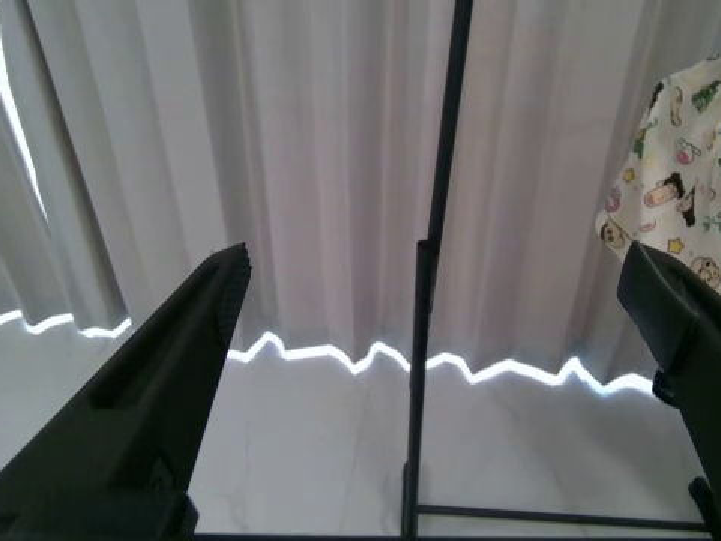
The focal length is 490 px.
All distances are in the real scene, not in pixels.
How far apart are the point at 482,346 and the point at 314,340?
0.52m

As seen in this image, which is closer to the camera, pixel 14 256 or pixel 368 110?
pixel 368 110

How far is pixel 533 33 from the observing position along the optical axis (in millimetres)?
1011

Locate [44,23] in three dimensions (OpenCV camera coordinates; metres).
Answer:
(-0.716, -0.563, 1.163)

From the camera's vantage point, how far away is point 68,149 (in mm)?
1358

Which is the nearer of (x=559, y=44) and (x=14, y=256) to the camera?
(x=559, y=44)

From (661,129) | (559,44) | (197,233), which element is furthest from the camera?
(197,233)

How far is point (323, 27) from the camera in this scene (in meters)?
1.05

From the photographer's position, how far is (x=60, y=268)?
1574 millimetres

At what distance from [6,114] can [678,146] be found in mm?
1545

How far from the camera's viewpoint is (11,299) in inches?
66.17

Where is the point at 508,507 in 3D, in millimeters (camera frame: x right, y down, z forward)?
(362, 577, 1165)

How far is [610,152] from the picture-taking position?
1122 millimetres

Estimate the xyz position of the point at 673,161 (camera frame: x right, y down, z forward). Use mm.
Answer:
(451, -157, 671)

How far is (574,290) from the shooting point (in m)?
1.32

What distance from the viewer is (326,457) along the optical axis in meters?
1.27

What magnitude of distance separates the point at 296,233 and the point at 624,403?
107.5 cm

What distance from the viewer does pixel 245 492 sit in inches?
47.16

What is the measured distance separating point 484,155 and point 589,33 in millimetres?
336

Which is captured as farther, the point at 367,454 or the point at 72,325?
the point at 72,325

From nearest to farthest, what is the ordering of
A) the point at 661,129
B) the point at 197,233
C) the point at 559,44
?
1. the point at 661,129
2. the point at 559,44
3. the point at 197,233

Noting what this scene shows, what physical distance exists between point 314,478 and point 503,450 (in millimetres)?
505

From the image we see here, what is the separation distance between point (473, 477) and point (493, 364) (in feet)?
1.26
